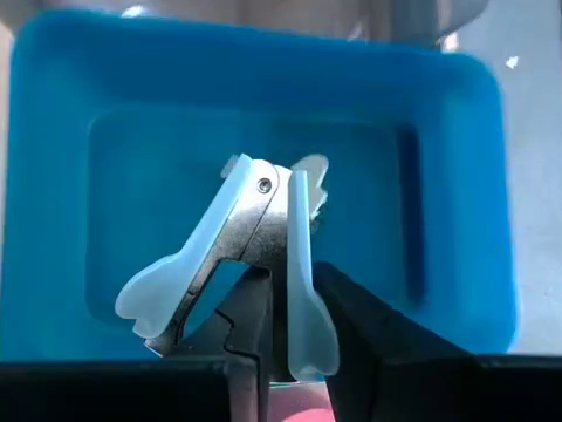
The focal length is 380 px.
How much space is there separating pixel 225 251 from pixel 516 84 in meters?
0.26

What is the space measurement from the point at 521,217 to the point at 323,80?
6.69 inches

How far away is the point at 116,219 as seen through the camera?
178 millimetres

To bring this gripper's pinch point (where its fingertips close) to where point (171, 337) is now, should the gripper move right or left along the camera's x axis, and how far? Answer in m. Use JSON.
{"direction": "left", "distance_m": 0.033}

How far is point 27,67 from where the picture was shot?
119mm

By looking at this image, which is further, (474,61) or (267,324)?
(474,61)

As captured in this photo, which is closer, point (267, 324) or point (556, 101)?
point (267, 324)

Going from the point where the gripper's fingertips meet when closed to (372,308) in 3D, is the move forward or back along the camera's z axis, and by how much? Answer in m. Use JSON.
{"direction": "back", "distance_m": 0.034}

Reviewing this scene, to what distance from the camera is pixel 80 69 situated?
0.475 feet

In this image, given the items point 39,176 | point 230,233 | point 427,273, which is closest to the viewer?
point 230,233

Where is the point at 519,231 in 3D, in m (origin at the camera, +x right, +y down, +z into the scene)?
(0.153, 0.013, 0.249)

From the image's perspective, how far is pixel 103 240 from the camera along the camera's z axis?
0.577 ft

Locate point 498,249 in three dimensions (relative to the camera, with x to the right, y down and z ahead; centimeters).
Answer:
(9.3, 1.6, 16.5)

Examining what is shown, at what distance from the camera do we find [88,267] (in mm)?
173

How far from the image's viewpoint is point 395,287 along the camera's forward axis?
21.3cm

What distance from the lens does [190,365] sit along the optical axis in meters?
0.03

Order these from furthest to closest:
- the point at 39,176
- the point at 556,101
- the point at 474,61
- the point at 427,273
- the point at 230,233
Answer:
the point at 556,101 → the point at 427,273 → the point at 474,61 → the point at 39,176 → the point at 230,233

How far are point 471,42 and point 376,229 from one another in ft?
0.48

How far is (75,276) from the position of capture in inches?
6.50

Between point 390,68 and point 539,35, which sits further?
point 539,35

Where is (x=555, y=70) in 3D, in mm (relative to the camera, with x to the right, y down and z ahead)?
(192, -98, 273)

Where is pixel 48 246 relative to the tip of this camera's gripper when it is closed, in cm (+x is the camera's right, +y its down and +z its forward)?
(-9.0, -0.5, 2.4)

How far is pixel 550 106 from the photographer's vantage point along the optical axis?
269mm

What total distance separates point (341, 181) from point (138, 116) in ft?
0.37

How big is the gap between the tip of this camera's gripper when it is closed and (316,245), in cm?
9.6

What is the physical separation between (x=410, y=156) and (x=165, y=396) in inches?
8.06

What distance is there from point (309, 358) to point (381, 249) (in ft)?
0.46
